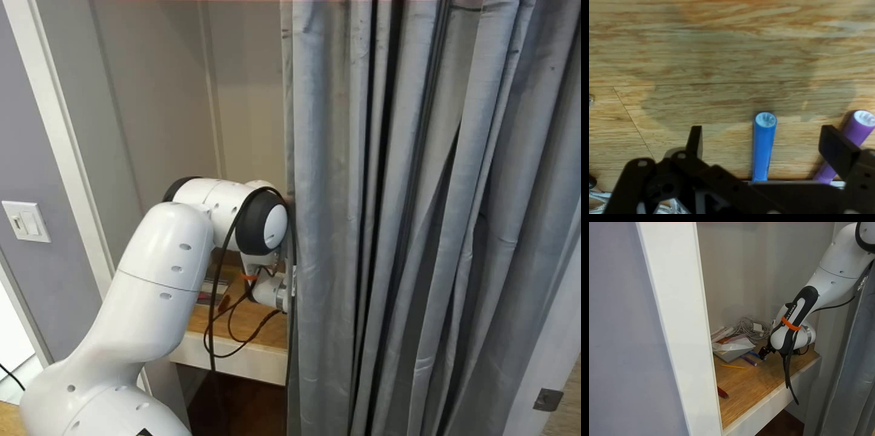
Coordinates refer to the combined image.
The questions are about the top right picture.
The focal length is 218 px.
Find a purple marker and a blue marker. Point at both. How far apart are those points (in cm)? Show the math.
Purple marker: at (857, 131), depth ≈ 17.2 cm
Blue marker: at (763, 146), depth ≈ 19.3 cm
Difference across the image ≈ 7.2 cm
Depth difference = 19.3 − 17.2 = 2.1 cm
Distance = √(difference across the image² + depth difference²) = √(7.2² + 2.1²) = 7.5 cm
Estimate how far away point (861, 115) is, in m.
0.171
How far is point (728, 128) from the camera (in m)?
0.202
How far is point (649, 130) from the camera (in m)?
0.212
